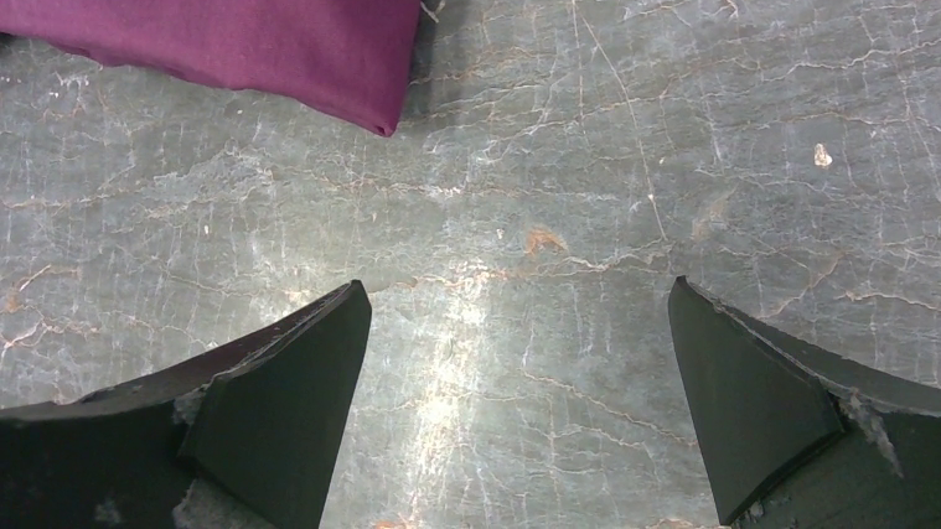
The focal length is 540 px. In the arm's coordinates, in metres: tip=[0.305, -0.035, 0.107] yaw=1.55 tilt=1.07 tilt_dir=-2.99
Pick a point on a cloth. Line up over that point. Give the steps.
Cloth: pixel (279, 14)
Going straight down, the gripper lands at: (585, 302)
Offset right in the picture ≈ -0.119 m
Offset up in the picture ≈ 0.123 m
Picture right, in the arm's axes = (cos(yaw), sin(yaw)) = (cos(1.55), sin(1.55)) = (0.021, 1.000)
Picture up, in the arm's axes = (-sin(yaw), cos(yaw)) = (-1.000, 0.021)
Move = offset right × picture right + offset up × picture up = -0.119 × (0.021, 1.000) + 0.123 × (-1.000, 0.021) = (-0.125, -0.116) m
New position = tip + move = (0.305, -0.035) + (-0.125, -0.116) = (0.180, -0.151) m
Distance to move = √((-0.125)² + (-0.116)²) = 0.171 m
Lined up before the move (within 0.02 m)? 0.171 ≥ 0.02, so no
